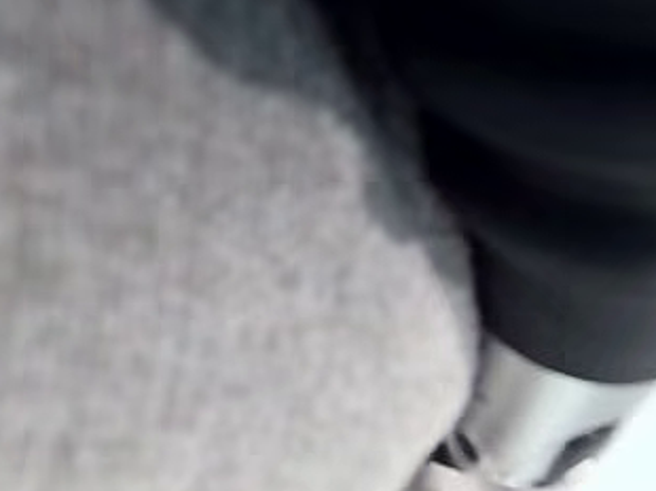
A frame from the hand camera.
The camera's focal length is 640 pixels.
1. How far away does the spot at pixel (625, 382) sit from the point where this was shot?
(A) 2.9 inches
(B) 4.4 inches
A
2. What's the z-distance of the spot at pixel (551, 280) from the camera?
(A) 2.5 inches
(B) 3.9 inches
A
3. Work out how far the spot at pixel (585, 297) is from the spot at pixel (180, 360).
(A) 0.8 inches
(B) 1.6 inches
B
4. Is the spot at pixel (68, 432) nearer than 1.1 inches to the camera or not?
(A) No
(B) Yes
A
5. Where along the depth axis is the spot at pixel (585, 297), counting from the camera?
(A) 6.9 inches
(B) 2.5 inches
(C) 4.1 inches
B
